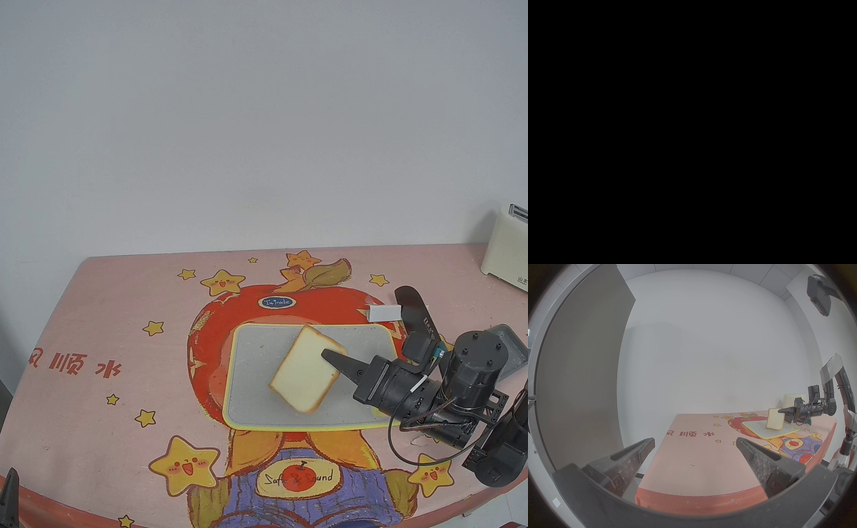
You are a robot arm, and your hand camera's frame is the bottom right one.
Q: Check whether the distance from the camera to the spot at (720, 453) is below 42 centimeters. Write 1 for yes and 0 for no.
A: 1
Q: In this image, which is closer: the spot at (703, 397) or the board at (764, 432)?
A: The board at (764, 432) is closest.
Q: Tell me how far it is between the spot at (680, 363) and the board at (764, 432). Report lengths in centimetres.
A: Close to 66.6 centimeters.
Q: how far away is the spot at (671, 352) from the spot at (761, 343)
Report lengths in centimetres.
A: That's roughly 86.8 centimeters.
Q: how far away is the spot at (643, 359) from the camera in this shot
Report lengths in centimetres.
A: Around 63.9 centimeters.
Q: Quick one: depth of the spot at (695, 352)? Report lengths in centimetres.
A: I'd say 66.0 centimeters.
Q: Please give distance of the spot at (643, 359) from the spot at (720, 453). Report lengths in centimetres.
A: Somewhere around 77.5 centimeters.
